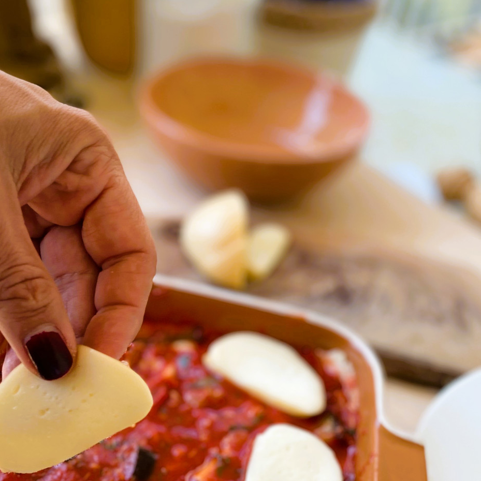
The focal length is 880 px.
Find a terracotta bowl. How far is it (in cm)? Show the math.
Location: (253, 124)
Opposite edges: (141, 110), (364, 139)
Span in pixels = sqrt((364 - 141)**2 + (139 - 110)**2) = 225 px
Physical span ~ 16.4 cm
Distance = focal length * physical span / span in pixels = 880 * 16.4 / 225 = 64.1 cm
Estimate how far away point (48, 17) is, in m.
0.818
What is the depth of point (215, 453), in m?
0.379
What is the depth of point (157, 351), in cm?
42.3
